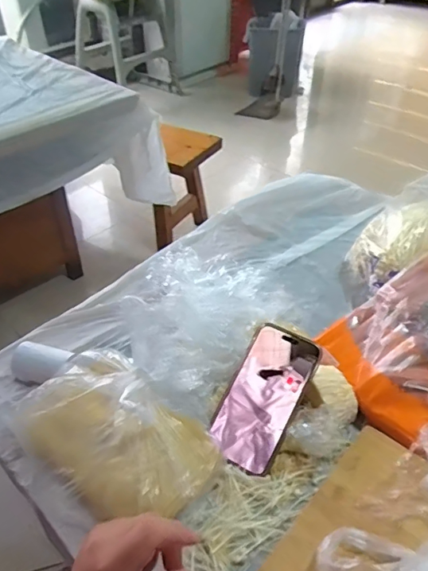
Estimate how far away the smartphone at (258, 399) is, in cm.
54.1
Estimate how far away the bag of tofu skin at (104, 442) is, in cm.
52.4
